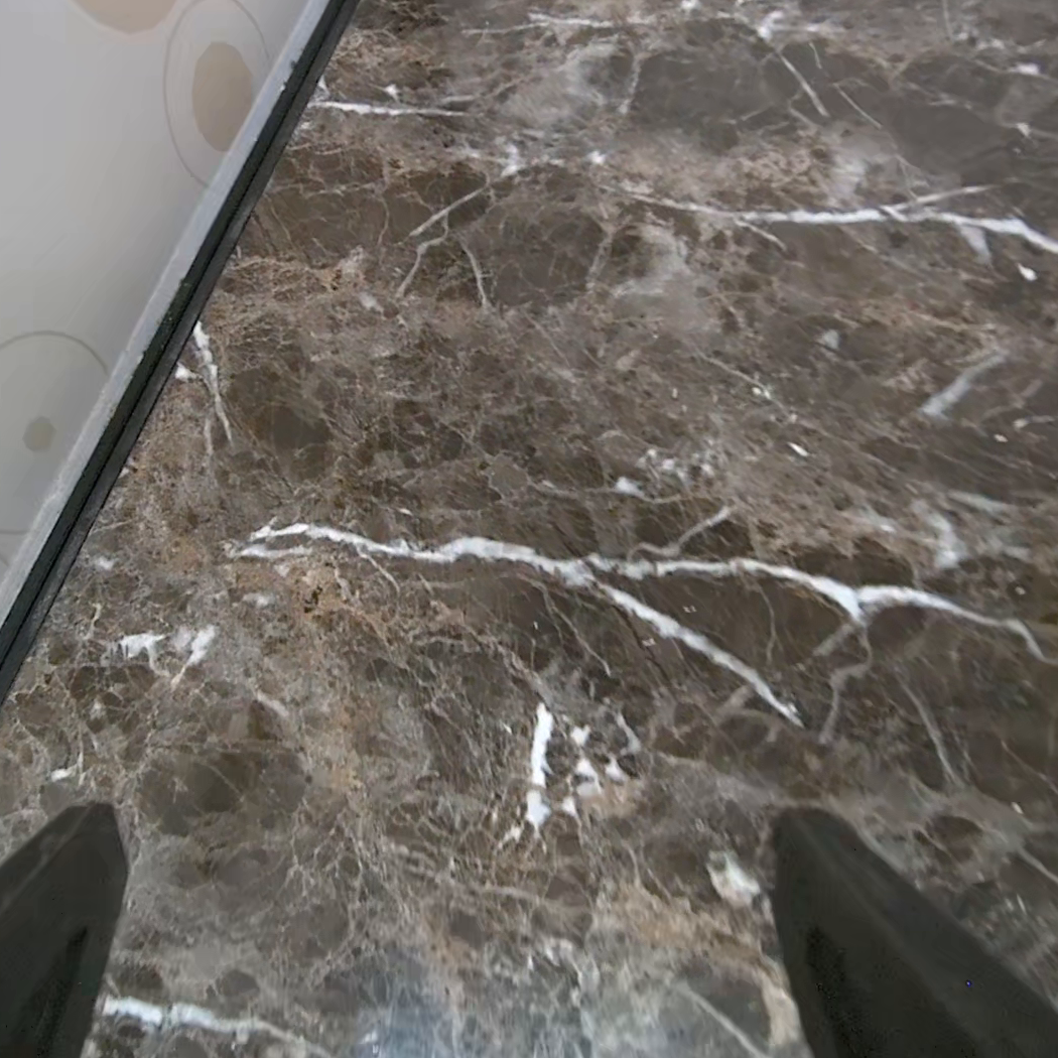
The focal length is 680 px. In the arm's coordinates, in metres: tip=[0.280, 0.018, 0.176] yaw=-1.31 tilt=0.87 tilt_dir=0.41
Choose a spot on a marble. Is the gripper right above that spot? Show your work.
Marble: at (805, 247)
Where the gripper would land: (523, 785)
Offset right in the image ≈ 0.136 m
Offset up in the image ≈ 0.206 m
Image right, in the arm's axes = (cos(yaw), sin(yaw)) = (cos(-1.31), sin(-1.31)) = (0.258, -0.966)
Image up, in the arm's axes = (-sin(yaw), cos(yaw)) = (0.966, 0.258)
Move = offset right × image right + offset up × image up = 0.136 × (0.258, -0.966) + 0.206 × (0.966, 0.258) = (0.234, -0.078) m
Goal = tip + move = (0.280, 0.018) + (0.234, -0.078) = (0.514, -0.060) m
Distance to move = √(0.234² + (-0.078)²) = 0.247 m
Lined up (within 0.02 m)? 0.247 ≥ 0.02, so no
